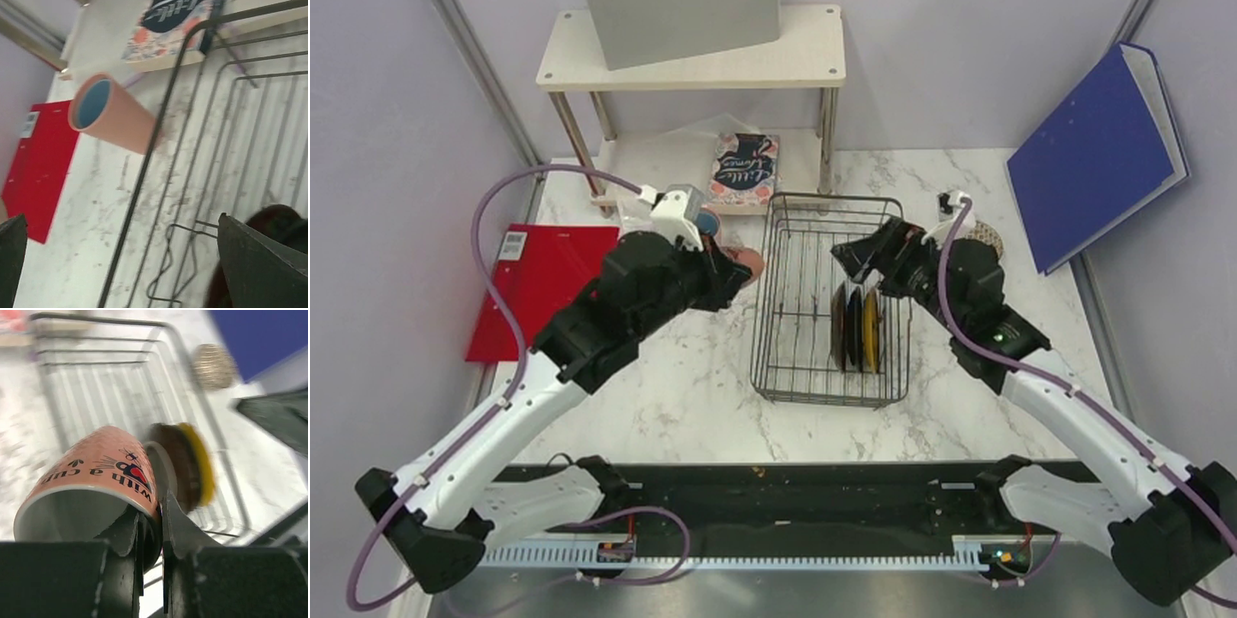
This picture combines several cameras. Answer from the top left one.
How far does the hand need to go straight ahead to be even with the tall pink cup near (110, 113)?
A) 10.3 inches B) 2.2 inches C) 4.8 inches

A)

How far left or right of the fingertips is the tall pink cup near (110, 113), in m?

0.016 metres to the left

